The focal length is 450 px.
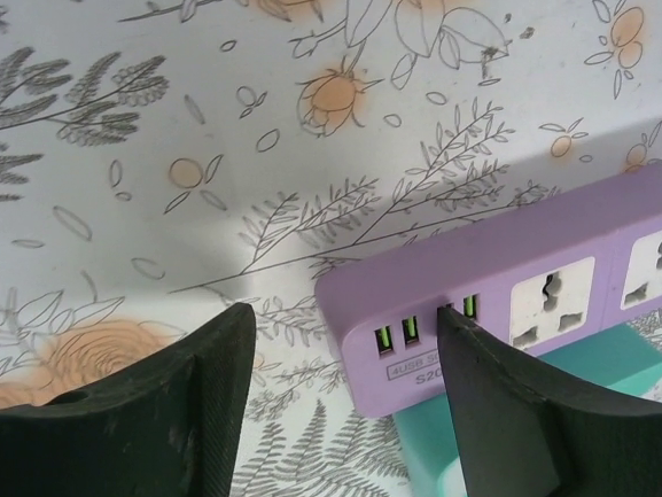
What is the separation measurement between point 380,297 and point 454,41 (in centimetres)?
8.2

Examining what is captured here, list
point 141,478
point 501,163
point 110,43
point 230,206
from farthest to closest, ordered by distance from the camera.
1. point 501,163
2. point 230,206
3. point 110,43
4. point 141,478

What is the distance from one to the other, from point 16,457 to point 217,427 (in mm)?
62

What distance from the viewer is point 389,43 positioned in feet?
0.428

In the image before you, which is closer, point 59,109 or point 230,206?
point 59,109

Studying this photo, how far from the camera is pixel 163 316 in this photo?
153mm

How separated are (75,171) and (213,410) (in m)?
0.075

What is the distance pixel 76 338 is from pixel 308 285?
79mm

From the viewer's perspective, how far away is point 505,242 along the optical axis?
0.512ft

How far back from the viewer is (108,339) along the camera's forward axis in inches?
5.97

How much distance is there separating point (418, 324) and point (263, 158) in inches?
2.81

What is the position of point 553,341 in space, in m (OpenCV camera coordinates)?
(0.086, 0.036, 0.170)

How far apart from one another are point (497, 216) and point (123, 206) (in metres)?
0.130

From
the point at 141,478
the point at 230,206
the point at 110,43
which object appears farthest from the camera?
the point at 230,206

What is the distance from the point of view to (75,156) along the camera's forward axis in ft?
0.402

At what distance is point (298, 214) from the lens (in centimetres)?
14.9

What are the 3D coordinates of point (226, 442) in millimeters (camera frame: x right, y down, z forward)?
(-27, 50, 115)

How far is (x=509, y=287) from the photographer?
0.488 ft

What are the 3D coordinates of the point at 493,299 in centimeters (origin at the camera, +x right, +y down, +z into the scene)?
(5.5, 1.7, 14.9)

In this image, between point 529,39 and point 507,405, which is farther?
point 529,39

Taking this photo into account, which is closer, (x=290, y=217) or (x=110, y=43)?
(x=110, y=43)

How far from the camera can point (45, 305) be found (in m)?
0.140

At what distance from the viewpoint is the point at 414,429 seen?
16.6cm
